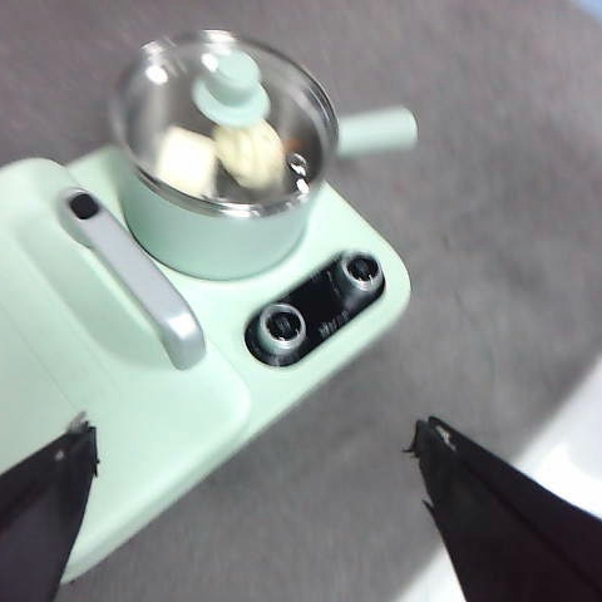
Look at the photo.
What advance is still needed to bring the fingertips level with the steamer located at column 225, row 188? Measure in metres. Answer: Still 0.310 m.
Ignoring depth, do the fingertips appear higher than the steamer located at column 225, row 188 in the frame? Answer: No.
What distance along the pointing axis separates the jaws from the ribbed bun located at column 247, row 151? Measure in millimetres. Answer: Roughly 304 mm.
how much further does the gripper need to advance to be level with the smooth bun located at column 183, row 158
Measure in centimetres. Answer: I'd say 30.0 cm.
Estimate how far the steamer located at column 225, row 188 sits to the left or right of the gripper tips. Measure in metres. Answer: 0.026 m to the left, more or less.
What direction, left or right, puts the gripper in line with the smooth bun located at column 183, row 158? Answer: For the smooth bun located at column 183, row 158, it's left.
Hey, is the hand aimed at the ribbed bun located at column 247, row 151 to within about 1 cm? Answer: no
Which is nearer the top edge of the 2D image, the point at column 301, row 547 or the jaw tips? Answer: The jaw tips are closer to the top edge than the point at column 301, row 547.
